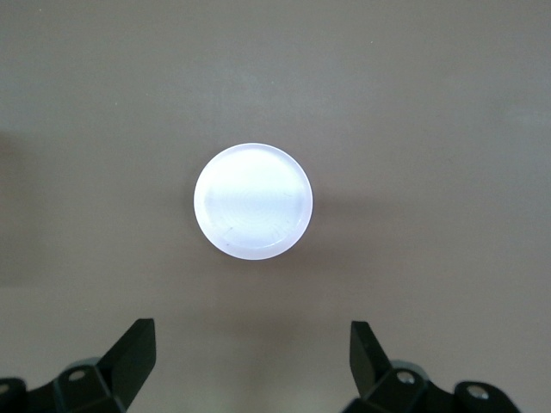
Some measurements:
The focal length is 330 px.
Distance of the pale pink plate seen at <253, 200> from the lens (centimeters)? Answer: 52.8 cm
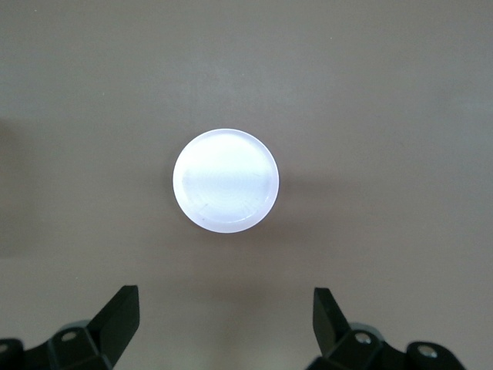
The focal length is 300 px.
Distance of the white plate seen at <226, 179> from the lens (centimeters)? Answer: 53.0 cm
